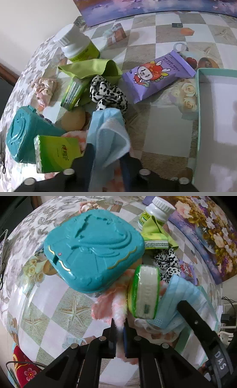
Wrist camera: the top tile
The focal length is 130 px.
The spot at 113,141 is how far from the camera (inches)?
4.3 inches
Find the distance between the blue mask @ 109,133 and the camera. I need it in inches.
4.3 inches
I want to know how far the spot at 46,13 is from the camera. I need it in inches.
17.7 inches
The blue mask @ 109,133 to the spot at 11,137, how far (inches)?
6.3 inches
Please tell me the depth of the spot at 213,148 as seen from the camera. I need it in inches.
4.6 inches
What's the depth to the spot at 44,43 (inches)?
22.3 inches
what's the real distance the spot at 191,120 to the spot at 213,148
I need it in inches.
1.9 inches
